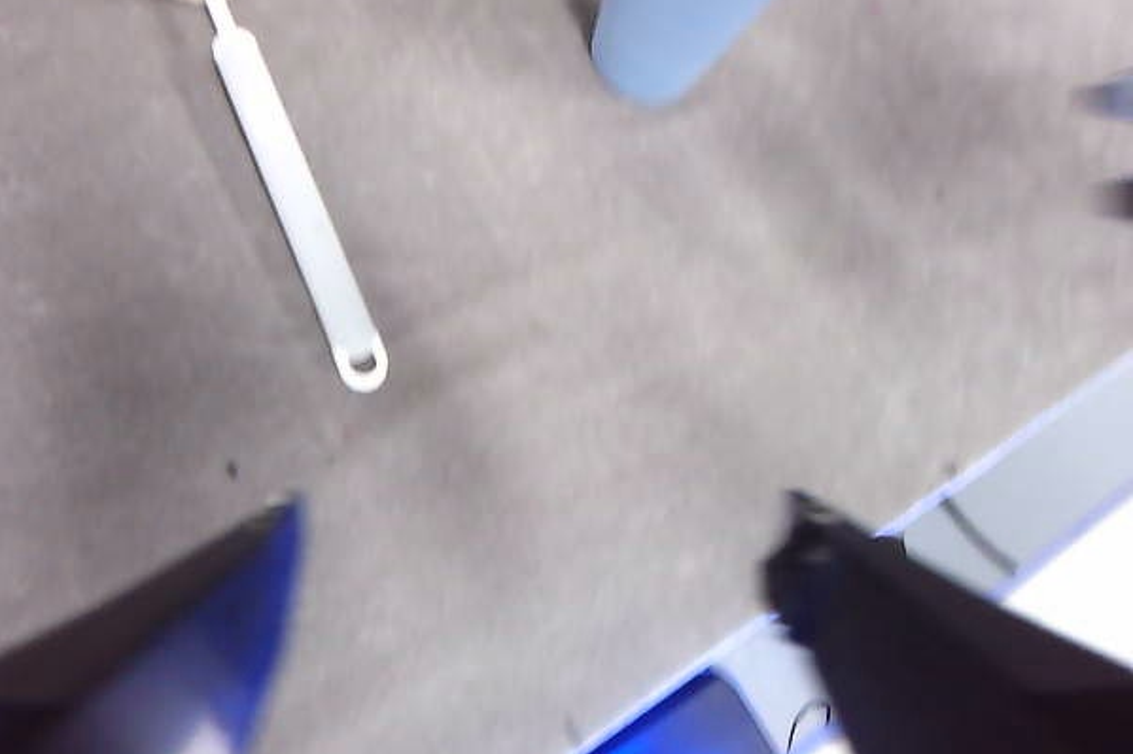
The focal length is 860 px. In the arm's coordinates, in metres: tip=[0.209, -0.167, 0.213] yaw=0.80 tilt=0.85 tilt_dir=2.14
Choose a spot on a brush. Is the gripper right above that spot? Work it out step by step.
Brush: at (282, 178)
Going straight down, the gripper lands at: (400, 669)
Gap right in the image ≈ -0.064 m
Gap up in the image ≈ 0.187 m
Image right, in the arm's axes = (cos(yaw), sin(yaw)) = (cos(0.80), sin(0.80)) = (0.697, 0.717)
Image up, in the arm's axes = (-sin(yaw), cos(yaw)) = (-0.717, 0.697)
Move = gap right × image right + gap up × image up = -0.064 × (0.697, 0.717) + 0.187 × (-0.717, 0.697) = (-0.179, 0.084) m
New position = tip + move = (0.209, -0.167) + (-0.179, 0.084) = (0.030, -0.083) m
Length of the move = √((-0.179)² + 0.084²) = 0.198 m
Lined up (within 0.02 m)? 0.198 ≥ 0.02, so no
